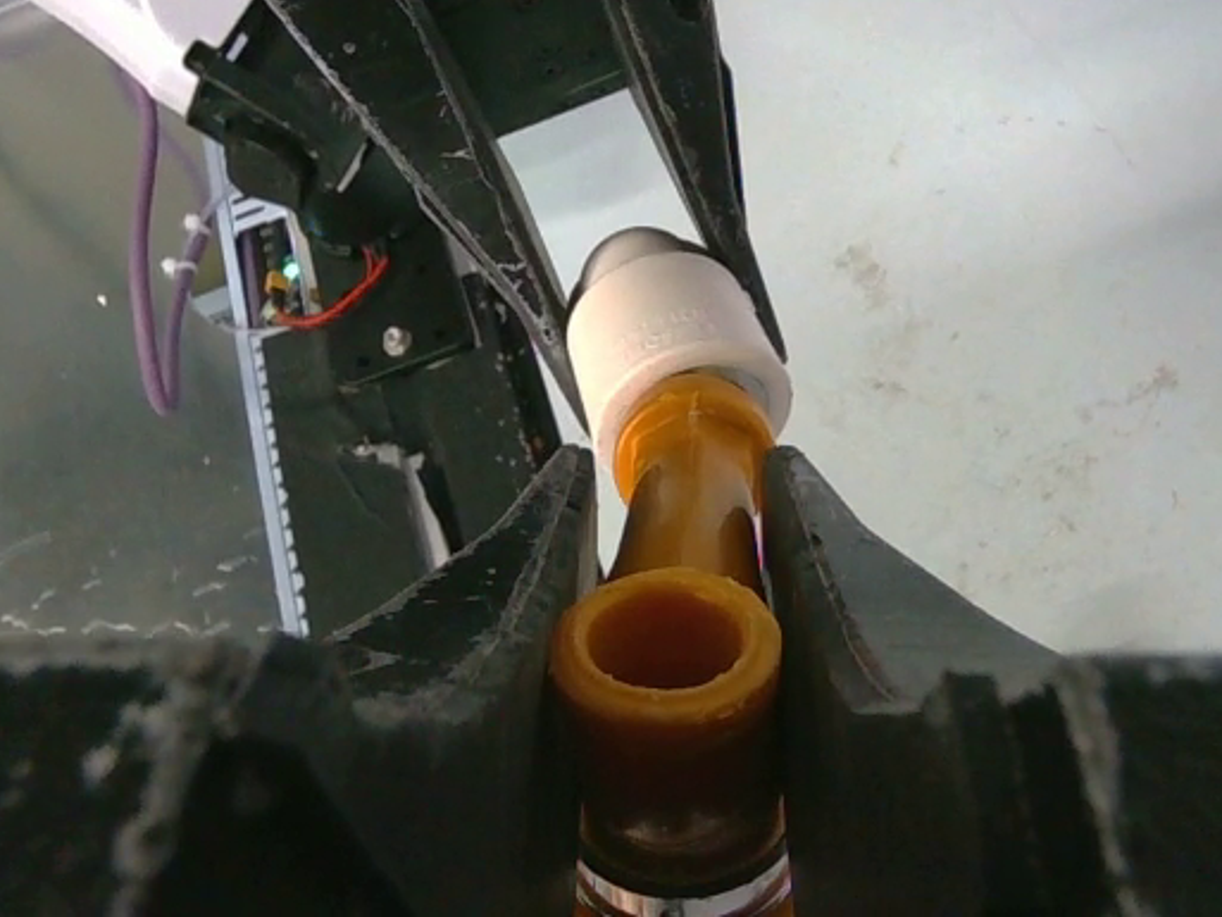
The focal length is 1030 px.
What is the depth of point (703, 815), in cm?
9.6
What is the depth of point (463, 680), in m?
0.072
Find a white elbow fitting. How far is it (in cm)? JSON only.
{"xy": [665, 320], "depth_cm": 17.7}
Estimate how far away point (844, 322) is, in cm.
49.0
